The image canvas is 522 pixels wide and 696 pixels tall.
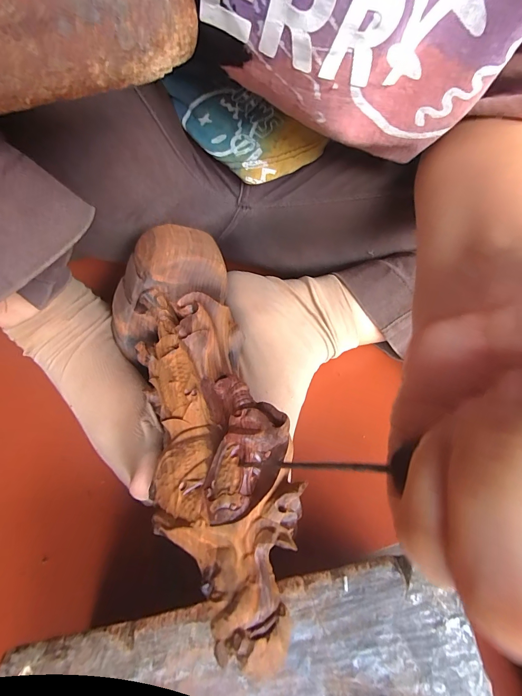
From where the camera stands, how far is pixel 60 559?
0.741 feet

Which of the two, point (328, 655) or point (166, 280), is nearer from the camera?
point (328, 655)

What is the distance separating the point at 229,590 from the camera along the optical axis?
0.422ft

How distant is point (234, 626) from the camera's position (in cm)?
12.1

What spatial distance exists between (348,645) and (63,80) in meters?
0.230

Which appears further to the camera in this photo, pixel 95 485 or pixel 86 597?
pixel 95 485

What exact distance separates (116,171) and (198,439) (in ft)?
0.623

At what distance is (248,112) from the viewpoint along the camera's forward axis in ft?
0.784

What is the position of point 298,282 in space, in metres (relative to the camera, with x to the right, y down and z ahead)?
(0.033, -0.058, 0.294)

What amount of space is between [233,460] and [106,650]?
91 millimetres

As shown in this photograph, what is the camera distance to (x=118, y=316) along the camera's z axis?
0.815 ft

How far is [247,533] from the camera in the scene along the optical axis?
0.139 meters

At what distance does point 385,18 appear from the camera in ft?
0.442

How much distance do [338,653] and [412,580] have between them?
44 millimetres

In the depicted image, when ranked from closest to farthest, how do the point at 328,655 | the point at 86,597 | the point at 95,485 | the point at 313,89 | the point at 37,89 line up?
the point at 37,89 < the point at 328,655 < the point at 313,89 < the point at 86,597 < the point at 95,485

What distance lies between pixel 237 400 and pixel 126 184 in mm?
181

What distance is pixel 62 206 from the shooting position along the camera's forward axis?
0.152 meters

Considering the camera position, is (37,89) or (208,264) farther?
(208,264)

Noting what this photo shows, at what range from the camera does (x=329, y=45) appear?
143mm

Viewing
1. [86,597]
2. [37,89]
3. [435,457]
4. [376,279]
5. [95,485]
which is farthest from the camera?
[376,279]

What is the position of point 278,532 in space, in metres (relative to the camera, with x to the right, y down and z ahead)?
(0.007, 0.075, 0.133)

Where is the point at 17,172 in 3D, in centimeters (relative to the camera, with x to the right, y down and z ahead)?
(-10.1, -7.3, 13.6)

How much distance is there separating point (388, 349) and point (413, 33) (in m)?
0.221
